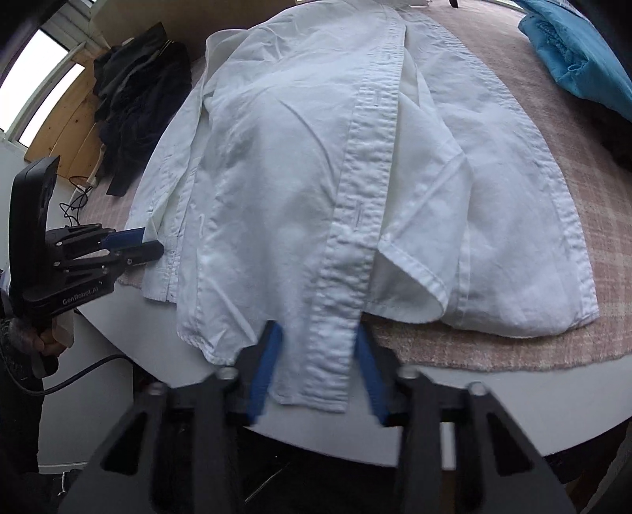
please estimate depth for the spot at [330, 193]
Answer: 11.1 cm.
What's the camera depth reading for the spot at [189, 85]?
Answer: 30.4 cm.
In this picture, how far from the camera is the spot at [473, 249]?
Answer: 10.7 cm.
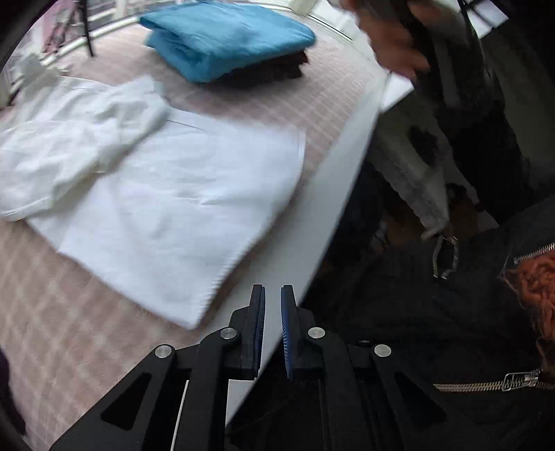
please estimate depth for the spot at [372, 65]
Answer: 77.6 cm.
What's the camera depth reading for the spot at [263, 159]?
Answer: 25.6 cm.
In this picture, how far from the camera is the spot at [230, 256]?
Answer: 21.0 cm.
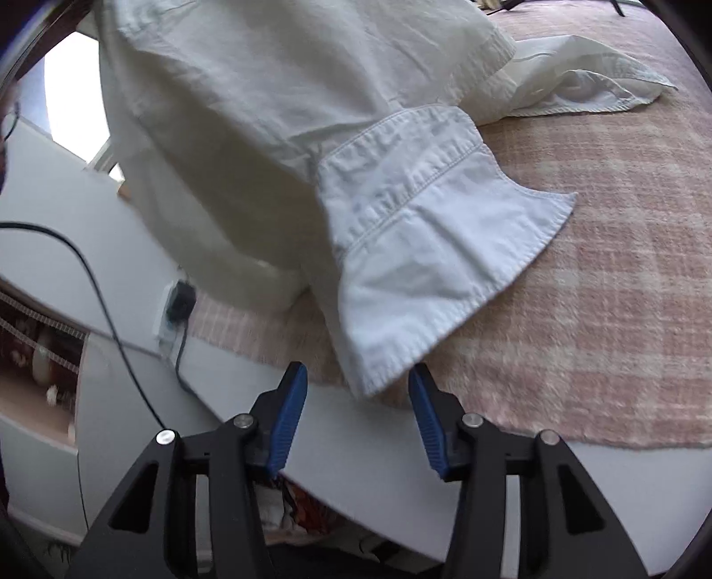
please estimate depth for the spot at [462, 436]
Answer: 6.8 cm.
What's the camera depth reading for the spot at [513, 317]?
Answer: 12.8 cm.
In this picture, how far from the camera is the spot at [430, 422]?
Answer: 7.8 cm.
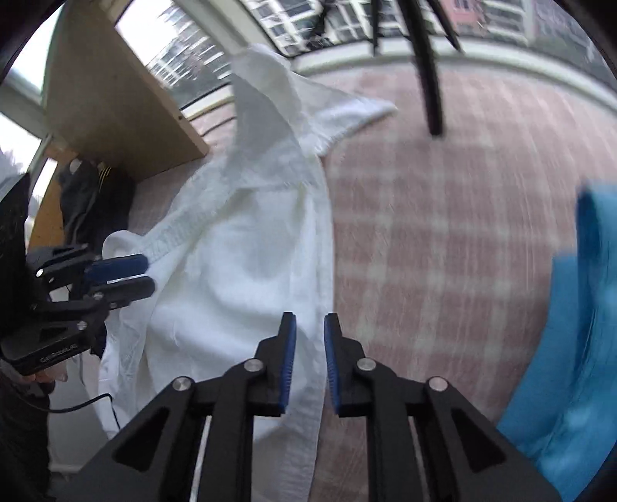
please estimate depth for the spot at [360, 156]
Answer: 16.3 cm.
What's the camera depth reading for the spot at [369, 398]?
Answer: 6.5 cm.
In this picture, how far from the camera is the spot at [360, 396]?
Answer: 6.6 cm.
